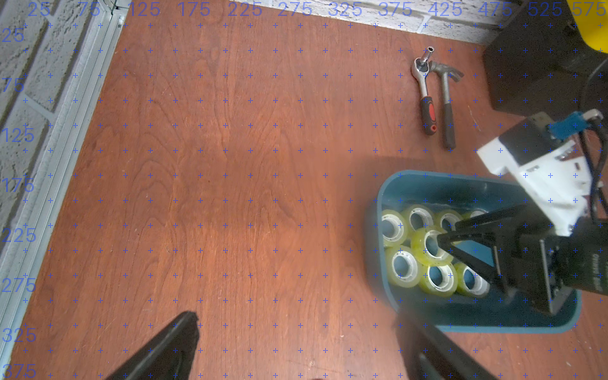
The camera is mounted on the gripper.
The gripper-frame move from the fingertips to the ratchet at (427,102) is 219 millimetres to the right, 54 millimetres up and 332 millimetres forward.
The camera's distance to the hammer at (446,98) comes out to 381 millimetres.
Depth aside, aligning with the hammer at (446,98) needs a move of 263 millimetres to the right and 59 millimetres up.
